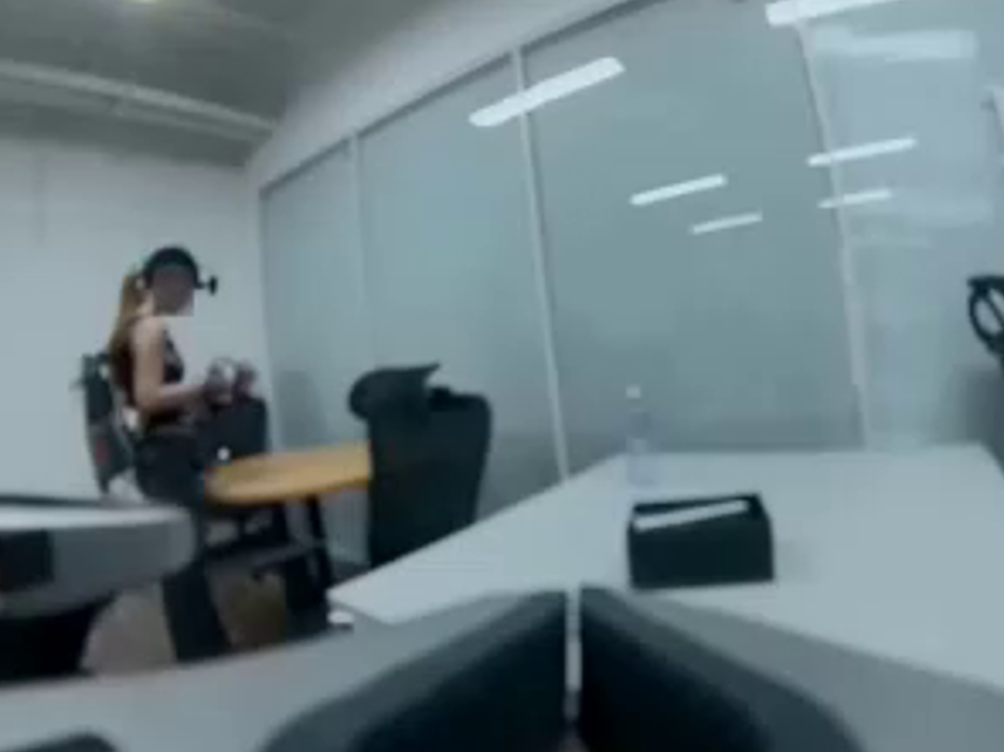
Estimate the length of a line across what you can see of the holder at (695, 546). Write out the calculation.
Real size ≈ 19.7 cm
Opposite edges: (626, 547), (772, 536)
Apparent size = sqrt((772 - 626)^2 + (547 - 536)^2) = 146 px
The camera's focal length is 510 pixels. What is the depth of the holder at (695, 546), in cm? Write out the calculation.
Depth = focal length * real size / apparent size = 510 * 19.7 / 146 = 68.8 cm
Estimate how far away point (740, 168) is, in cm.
157.7
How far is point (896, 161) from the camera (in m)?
1.33
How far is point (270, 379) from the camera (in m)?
3.16
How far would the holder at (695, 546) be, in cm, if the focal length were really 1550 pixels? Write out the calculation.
Depth = focal length * real size / apparent size = 1550 * 19.7 / 146 = 209.1 cm
